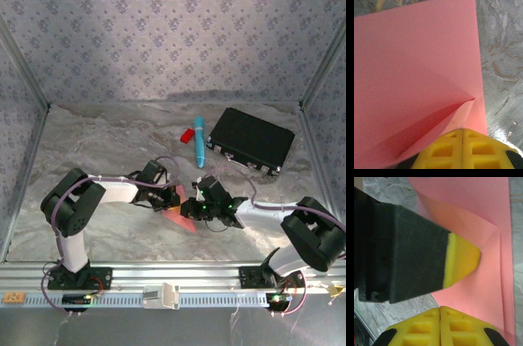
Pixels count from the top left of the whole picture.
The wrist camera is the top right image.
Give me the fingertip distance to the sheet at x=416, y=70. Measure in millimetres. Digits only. 58
